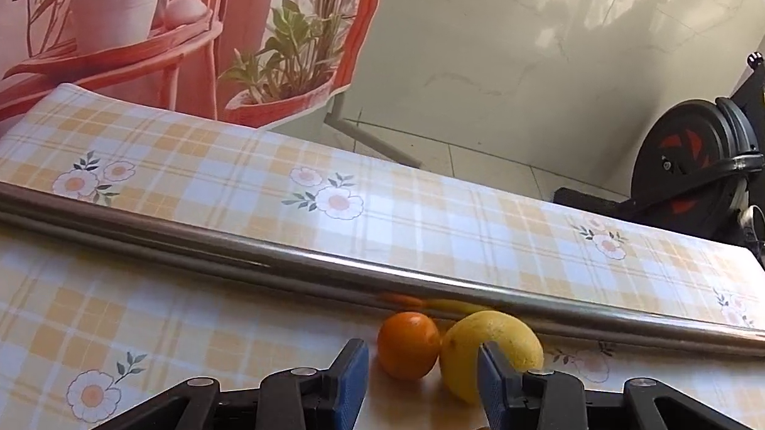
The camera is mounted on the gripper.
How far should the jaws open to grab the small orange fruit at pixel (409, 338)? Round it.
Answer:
3 centimeters
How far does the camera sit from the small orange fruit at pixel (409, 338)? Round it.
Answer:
25 centimeters
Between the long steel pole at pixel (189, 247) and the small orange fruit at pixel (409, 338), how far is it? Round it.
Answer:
14 centimeters
